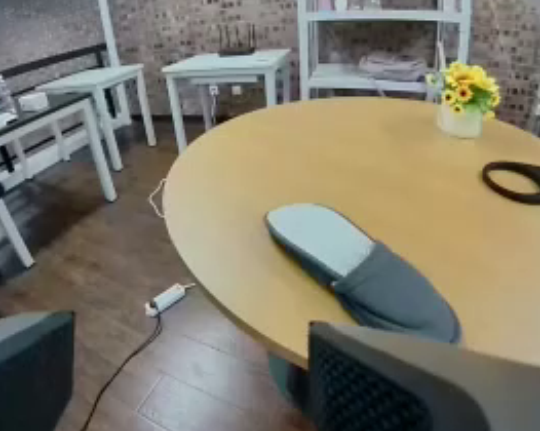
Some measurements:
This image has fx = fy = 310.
What's the camera's distance to point (62, 1) in feet?
It's 9.0 feet away.
What's the distance between point (128, 76) and point (62, 1) in feet?
approx 6.9 feet
Judging by depth only, is point (436, 196) nearer to the viewer than point (128, 76)?
Yes.
State how much farther from the camera point (261, 87) is than point (175, 333). Report lengths in feet.
Close to 5.4 feet.
Estimate the true distance between point (261, 87) and point (101, 113). Report lengths in feet.
~5.1 feet
Please tell me the depth of point (181, 296) as seen from the camera. Report lengths in feet.
Roughly 4.5 feet from the viewpoint.
What's the distance from my viewpoint to point (101, 113) in feet?
Estimated at 7.0 feet.
